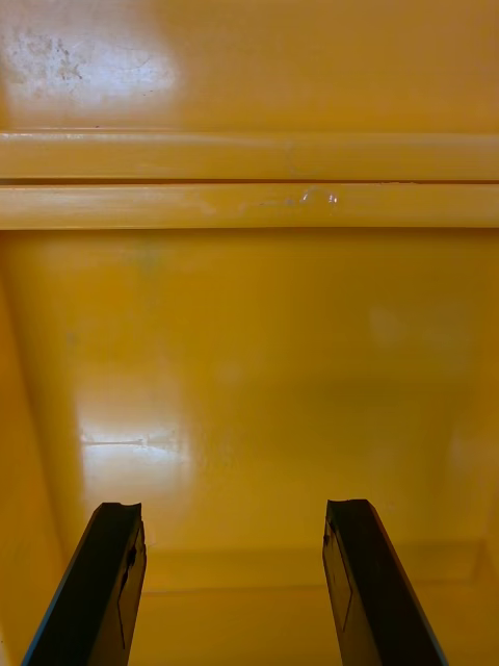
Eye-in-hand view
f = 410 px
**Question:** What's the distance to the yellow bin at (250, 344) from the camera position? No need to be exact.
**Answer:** about 9 inches

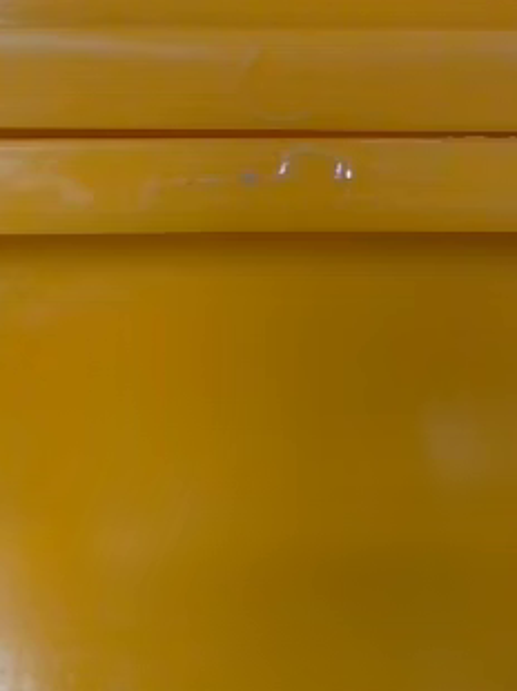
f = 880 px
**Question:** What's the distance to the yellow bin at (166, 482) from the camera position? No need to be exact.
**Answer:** about 9 inches

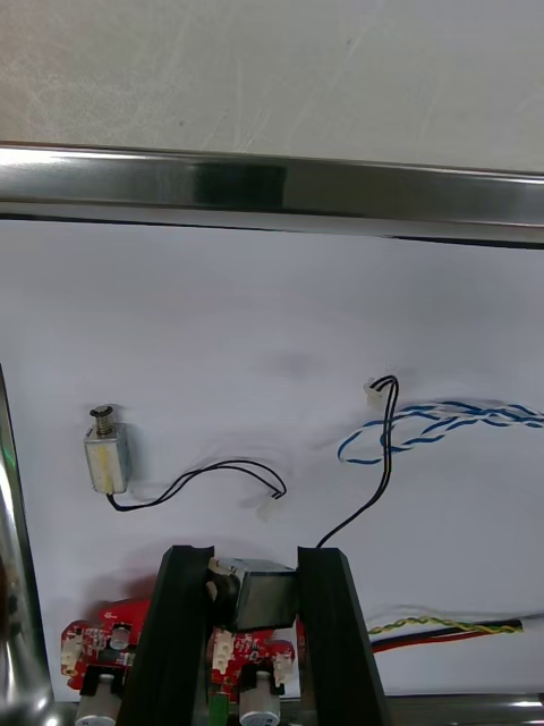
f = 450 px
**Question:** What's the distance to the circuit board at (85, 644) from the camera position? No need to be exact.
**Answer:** about 7 inches

